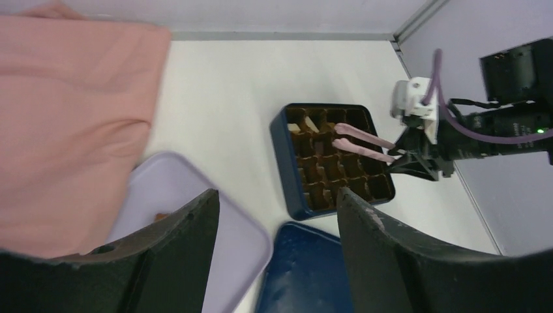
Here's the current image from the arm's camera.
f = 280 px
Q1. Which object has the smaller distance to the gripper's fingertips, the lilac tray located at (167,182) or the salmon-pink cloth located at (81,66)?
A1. The lilac tray

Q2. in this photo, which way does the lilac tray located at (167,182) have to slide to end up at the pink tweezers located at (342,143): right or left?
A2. Right

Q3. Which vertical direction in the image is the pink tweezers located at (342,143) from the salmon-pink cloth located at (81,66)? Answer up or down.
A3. Down

